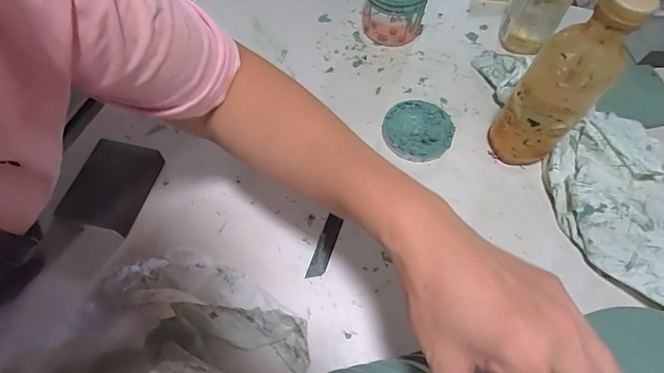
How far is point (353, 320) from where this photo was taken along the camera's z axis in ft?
1.297

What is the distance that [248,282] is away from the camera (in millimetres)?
402

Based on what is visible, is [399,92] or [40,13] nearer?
[40,13]

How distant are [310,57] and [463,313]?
17.73 inches

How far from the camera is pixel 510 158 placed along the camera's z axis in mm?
475

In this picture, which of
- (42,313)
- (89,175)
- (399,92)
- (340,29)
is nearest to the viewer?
(42,313)

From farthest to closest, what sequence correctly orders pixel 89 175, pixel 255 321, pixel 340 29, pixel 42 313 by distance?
pixel 340 29, pixel 89 175, pixel 42 313, pixel 255 321

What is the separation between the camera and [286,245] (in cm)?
43.0

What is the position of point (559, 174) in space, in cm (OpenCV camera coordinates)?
(25.2, -1.3, 45.3)

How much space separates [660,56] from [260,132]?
0.569 m

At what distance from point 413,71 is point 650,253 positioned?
0.335 m

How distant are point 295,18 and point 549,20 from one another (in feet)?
1.149

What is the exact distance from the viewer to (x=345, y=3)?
622 mm

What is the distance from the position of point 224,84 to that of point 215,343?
9.15 inches

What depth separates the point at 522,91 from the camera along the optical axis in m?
0.410

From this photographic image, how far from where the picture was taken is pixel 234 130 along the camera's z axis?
31.1 cm

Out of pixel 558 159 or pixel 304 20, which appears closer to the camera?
pixel 558 159

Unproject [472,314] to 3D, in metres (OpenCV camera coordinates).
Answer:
(0.069, 0.062, 0.199)

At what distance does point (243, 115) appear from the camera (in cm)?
30.7

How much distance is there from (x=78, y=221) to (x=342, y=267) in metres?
0.278

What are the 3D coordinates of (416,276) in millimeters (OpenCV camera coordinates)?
(46, 49, 223)

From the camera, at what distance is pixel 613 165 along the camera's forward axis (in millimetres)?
442

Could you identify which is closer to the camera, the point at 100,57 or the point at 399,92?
the point at 100,57
